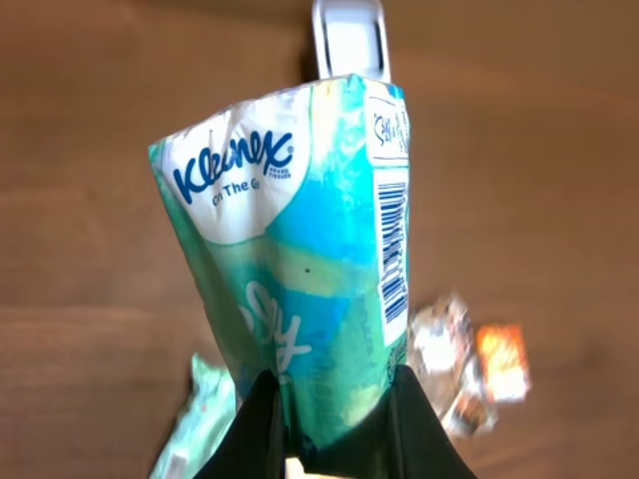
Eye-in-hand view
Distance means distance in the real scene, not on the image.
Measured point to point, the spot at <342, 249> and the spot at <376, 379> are 26mm apart.
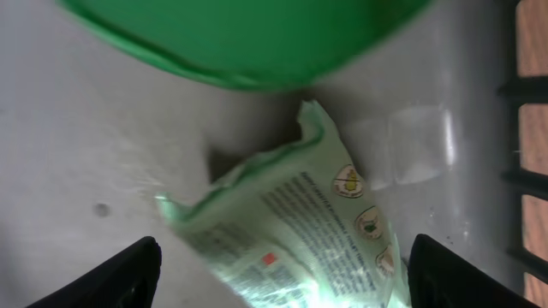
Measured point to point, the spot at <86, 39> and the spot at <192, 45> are 44mm apart.
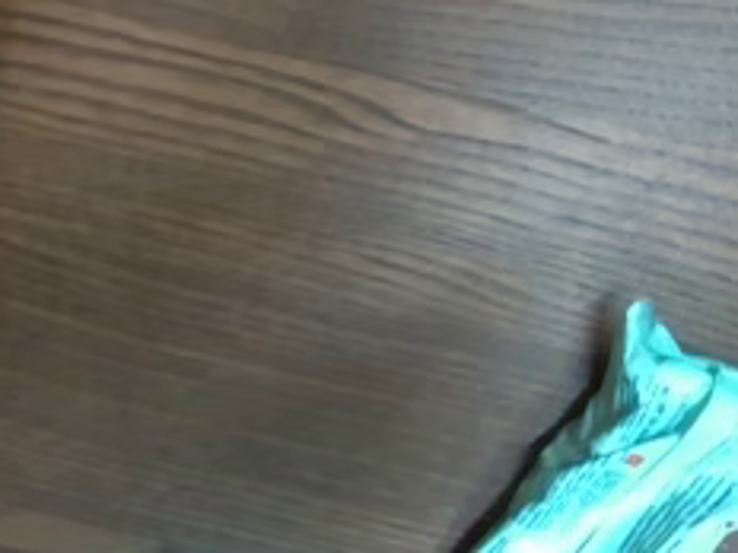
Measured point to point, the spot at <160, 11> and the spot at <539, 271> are 144mm apart.
